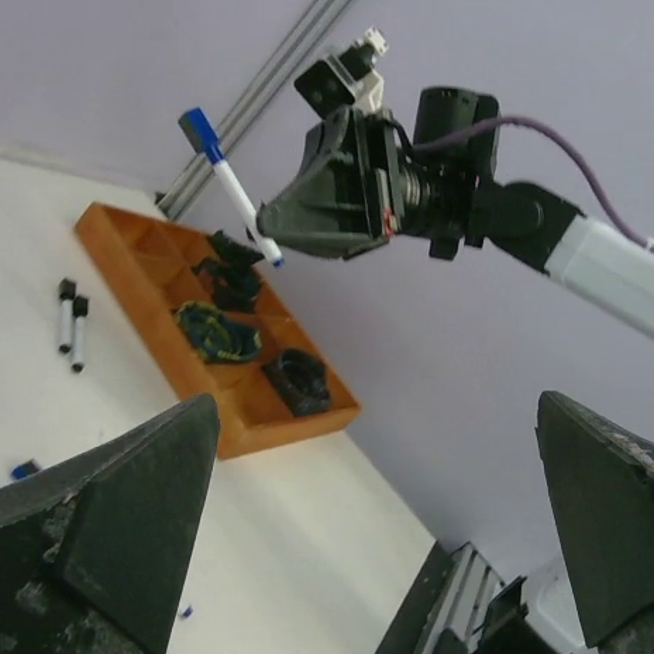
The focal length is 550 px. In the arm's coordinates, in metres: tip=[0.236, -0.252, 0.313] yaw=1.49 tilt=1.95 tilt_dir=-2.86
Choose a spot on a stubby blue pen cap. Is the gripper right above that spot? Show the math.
Stubby blue pen cap: at (195, 123)
Spot straight below the gripper: below the image
Offset right in the image ~ -0.127 m
Offset up in the image ~ 0.203 m
Image right, in the arm's axes = (cos(yaw), sin(yaw)) = (cos(1.49), sin(1.49)) = (0.081, 0.997)
Image up, in the arm's axes = (-sin(yaw), cos(yaw)) = (-0.997, 0.081)
Move = offset right * image right + offset up * image up = -0.127 * (0.081, 0.997) + 0.203 * (-0.997, 0.081) = (-0.213, -0.110) m
Target = tip + move = (0.236, -0.252) + (-0.213, -0.110) = (0.023, -0.362) m
Distance to move = sqrt((-0.213)**2 + (-0.110)**2) = 0.240 m
Lined up (within 0.02 m)? 0.240 >= 0.02, so no
